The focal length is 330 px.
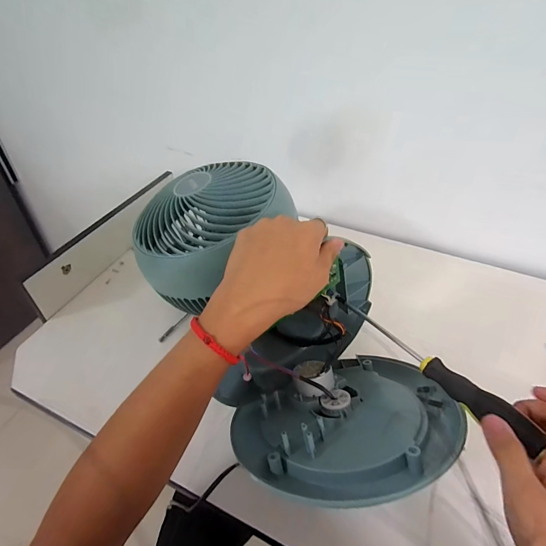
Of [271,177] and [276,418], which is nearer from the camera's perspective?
[276,418]

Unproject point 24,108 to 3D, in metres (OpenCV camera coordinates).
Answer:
(-0.858, -0.565, 1.064)

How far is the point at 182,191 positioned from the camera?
0.441 metres

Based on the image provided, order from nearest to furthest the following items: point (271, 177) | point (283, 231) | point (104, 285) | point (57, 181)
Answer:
point (283, 231) → point (271, 177) → point (104, 285) → point (57, 181)

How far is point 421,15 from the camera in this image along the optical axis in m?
0.783

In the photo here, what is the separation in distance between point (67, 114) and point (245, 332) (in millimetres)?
1333

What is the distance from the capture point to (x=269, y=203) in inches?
16.86

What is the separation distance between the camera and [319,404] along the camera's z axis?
37.7 centimetres

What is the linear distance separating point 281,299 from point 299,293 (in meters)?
0.021

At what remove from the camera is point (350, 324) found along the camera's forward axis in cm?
48.7

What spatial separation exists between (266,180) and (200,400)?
308 millimetres

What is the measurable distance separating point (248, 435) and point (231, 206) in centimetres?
27.2

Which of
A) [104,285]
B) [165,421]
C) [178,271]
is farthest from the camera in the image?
[104,285]

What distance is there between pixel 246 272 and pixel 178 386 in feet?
0.344

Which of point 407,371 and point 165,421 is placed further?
point 407,371

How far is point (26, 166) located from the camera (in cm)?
113.0

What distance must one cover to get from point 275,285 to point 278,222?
0.064 metres

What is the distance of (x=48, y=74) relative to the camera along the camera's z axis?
1.075 meters

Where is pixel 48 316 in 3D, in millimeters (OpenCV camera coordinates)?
(-382, 75, 535)

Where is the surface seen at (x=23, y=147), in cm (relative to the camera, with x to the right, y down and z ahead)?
(-90.3, -45.2, 111.8)

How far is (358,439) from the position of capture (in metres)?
0.332

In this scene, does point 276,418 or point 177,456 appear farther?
point 276,418

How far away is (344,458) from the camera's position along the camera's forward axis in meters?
0.314
